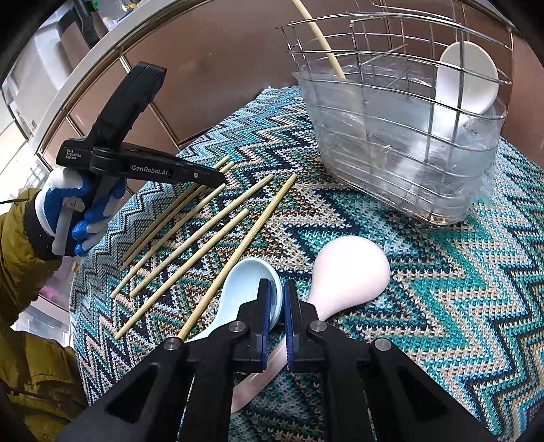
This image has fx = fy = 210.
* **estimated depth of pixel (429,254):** 0.12 m
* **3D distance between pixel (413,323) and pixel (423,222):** 0.07 m
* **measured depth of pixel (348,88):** 0.09 m
